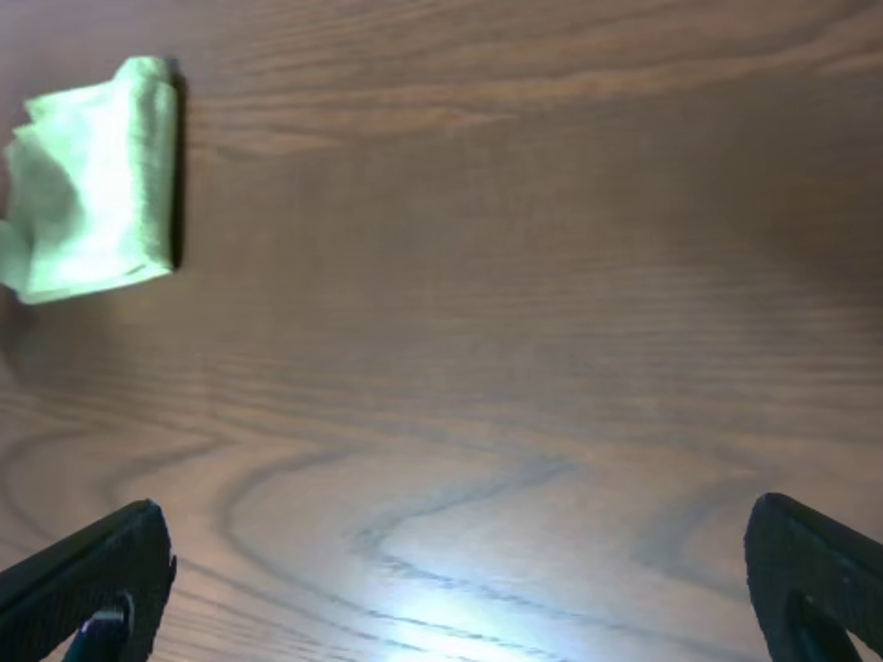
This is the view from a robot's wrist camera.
Q: sideways move needed to align with the green cloth at <78, 241>? In cm, please.
A: left 24.6
Q: If the hand keeps moving straight where it points, how far until the fingertips are level with the green cloth at <78, 241>? In cm, please.
A: 30.6
